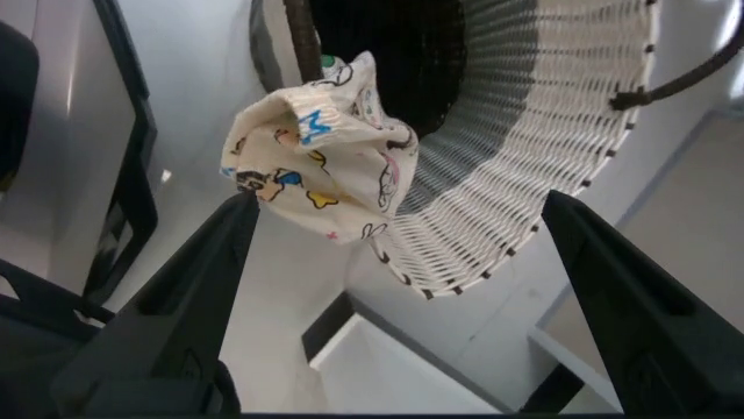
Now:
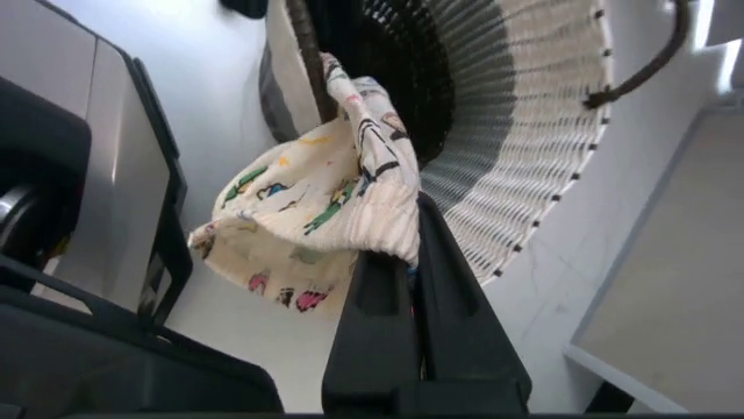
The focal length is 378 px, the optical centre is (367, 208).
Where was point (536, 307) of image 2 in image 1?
[509, 289]
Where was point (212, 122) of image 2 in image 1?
[192, 58]
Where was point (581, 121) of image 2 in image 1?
[603, 121]
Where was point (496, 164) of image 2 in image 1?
[500, 151]
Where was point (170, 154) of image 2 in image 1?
[136, 92]
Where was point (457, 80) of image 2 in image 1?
[471, 48]
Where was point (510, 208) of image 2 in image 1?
[510, 206]
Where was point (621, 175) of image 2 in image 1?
[617, 169]
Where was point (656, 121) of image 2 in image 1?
[663, 118]
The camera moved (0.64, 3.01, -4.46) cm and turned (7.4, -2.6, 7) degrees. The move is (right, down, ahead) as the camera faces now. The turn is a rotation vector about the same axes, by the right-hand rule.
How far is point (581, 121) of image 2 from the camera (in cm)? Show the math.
Same point in image 1: (603, 121)
Lens distortion: small
Without the rotation = (603, 121) rotated by (-7.4, 2.6, -7) degrees = (611, 140)
Shift in x = 611 - 581 = 30 px
Pixels from centre = 611 - 367 = 244 px
Depth = (focal length * move right - pixels from centre * move ahead) / shift = (378 * 0.64 - 244 * (-4.46)) / 30 = (241.92 - (-1088.24)) / 30 = 1330.16 / 30 = 44.3 cm
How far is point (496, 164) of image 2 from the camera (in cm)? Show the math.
Same point in image 1: (500, 151)
Lens distortion: small
Without the rotation = (500, 151) rotated by (-7.4, 2.6, -7) degrees = (513, 183)
Shift in y = 183 - 164 = 19 px
Pixels from centre = 183 - 208 = -25 px
Depth = (focal length * move down - pixels from centre * move ahead) / shift = (378 * 3.01 - (-25) * (-4.46)) / 19 = (1137.78 - 111.5) / 19 = 1026.28 / 19 = 54.0 cm
